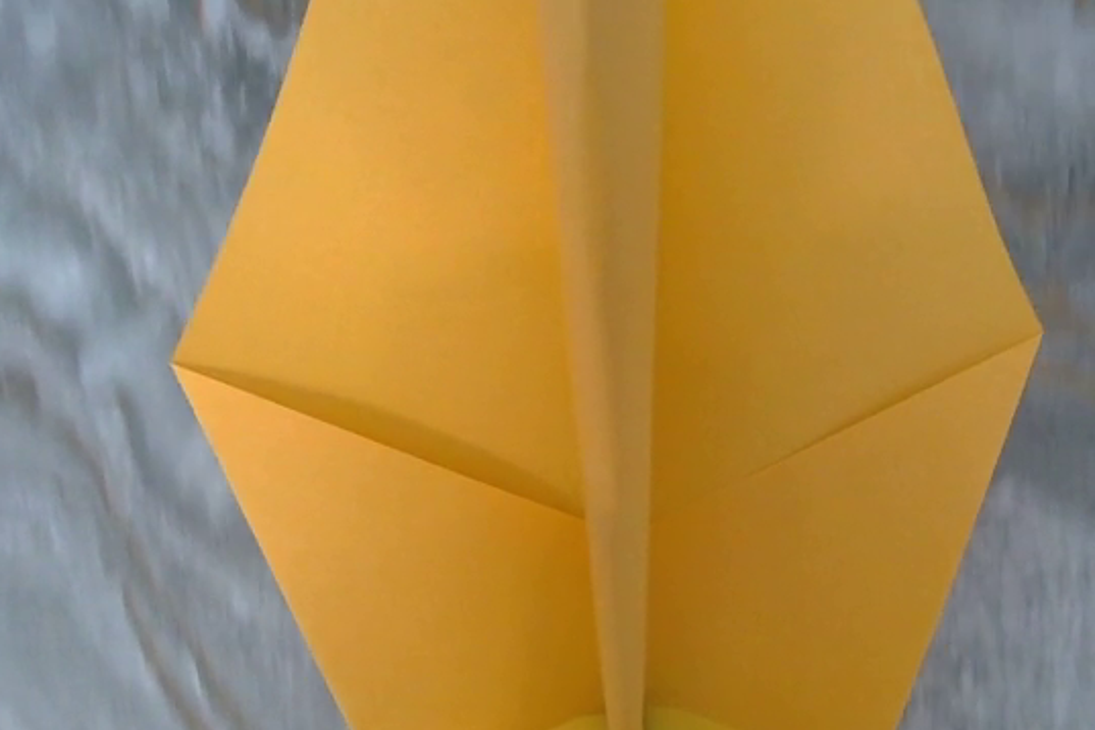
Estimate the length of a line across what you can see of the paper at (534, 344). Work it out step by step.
Actual size ≈ 9.0 cm
Opposite edges: (230, 229), (974, 510)
Size in the image = √((974 - 230)² + (510 - 229)²) = 795 px
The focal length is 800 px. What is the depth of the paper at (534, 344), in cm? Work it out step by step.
Depth = focal length × actual size / size in the image = 800 × 9.0 / 795 = 9.1 cm
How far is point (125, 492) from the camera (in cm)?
12.1
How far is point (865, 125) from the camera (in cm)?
8.9
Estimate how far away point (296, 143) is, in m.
0.088
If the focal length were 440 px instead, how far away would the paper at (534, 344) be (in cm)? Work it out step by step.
Depth = focal length × actual size / size in the image = 440 × 9.0 / 795 = 5.0 cm
